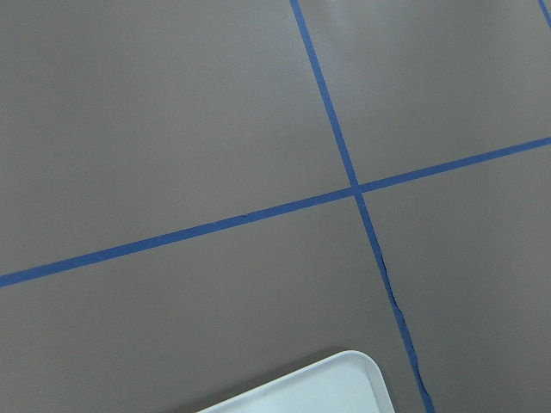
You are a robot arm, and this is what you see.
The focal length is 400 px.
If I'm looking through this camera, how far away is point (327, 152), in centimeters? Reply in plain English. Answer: The scene depth at point (327, 152) is 46.3 cm.
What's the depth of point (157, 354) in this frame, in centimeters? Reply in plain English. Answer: In camera coordinates, point (157, 354) has a depth of 37.7 cm.
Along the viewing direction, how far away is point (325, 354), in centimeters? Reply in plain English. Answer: The distance from the camera to point (325, 354) is 41.3 cm.
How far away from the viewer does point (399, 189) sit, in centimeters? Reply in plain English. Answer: The distance between the lens and point (399, 189) is 47.4 cm.
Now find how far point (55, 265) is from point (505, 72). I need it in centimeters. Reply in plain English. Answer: Straight-line distance, point (505, 72) to point (55, 265): 60.3 cm.
